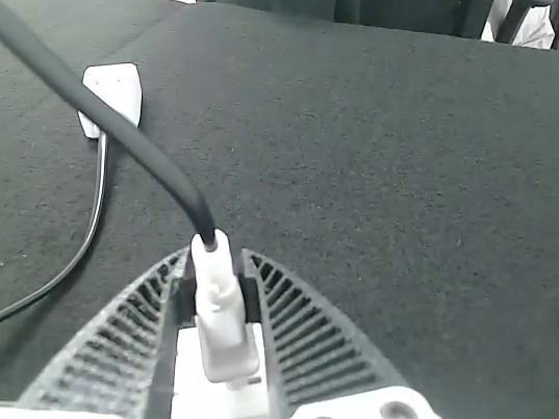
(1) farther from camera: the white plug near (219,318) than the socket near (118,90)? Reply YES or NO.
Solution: NO
